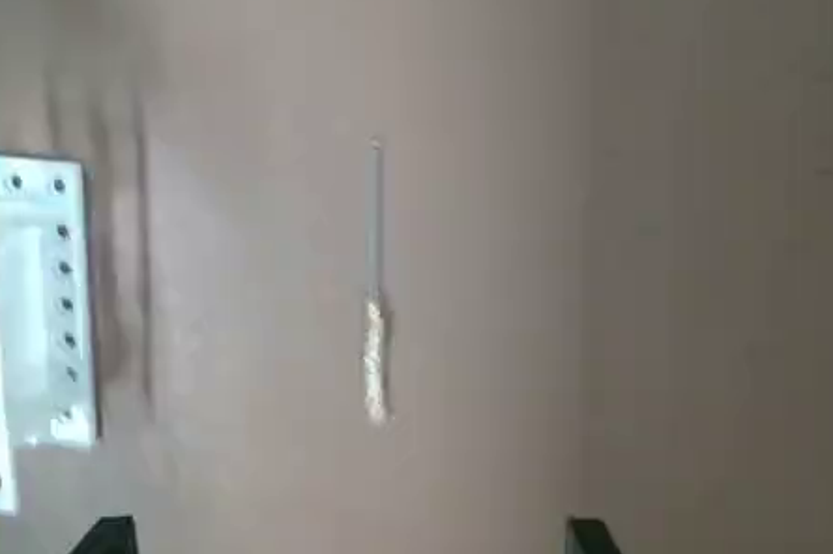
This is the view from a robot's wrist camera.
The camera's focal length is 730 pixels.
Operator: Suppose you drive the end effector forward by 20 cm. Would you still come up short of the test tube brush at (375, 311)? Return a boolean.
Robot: true
